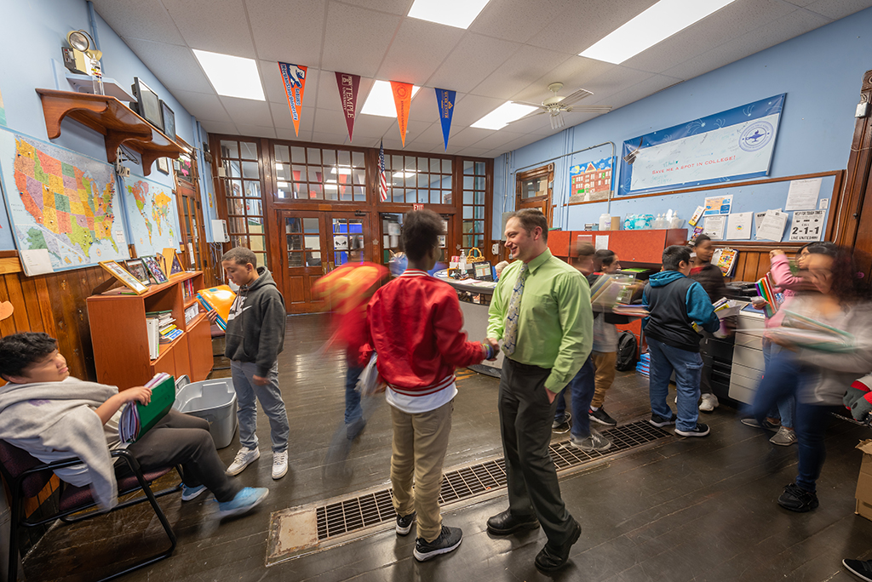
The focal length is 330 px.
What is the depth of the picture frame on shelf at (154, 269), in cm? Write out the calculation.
Endpoints: (146, 256), (163, 283)
Physical size: about 27.1 cm
Size in pixels = sqrt((163 - 146)^2 + (283 - 256)^2) = 32 px
Depth = focal length * physical size / size in pixels = 330 * 27.1 / 32 = 279.5 cm
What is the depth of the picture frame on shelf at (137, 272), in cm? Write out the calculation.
Endpoints: (131, 258), (144, 285)
Physical size: about 24.0 cm
Size in pixels = sqrt((144 - 131)^2 + (285 - 258)^2) = 30 px
Depth = focal length * physical size / size in pixels = 330 * 24.0 / 30 = 264.0 cm
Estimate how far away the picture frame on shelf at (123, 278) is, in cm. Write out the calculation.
Endpoints: (103, 260), (144, 292)
Physical size: about 36.3 cm
Size in pixels = sqrt((144 - 103)^2 + (292 - 260)^2) = 52 px
Depth = focal length * physical size / size in pixels = 330 * 36.3 / 52 = 230.4 cm
